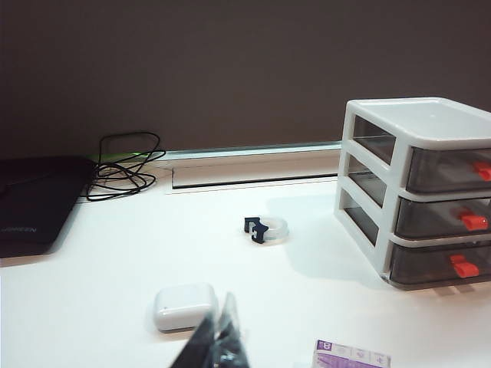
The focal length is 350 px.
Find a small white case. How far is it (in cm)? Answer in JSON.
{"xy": [183, 305], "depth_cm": 30.1}
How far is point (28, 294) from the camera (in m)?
0.33
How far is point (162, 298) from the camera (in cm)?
30.7
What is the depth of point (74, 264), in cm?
37.2
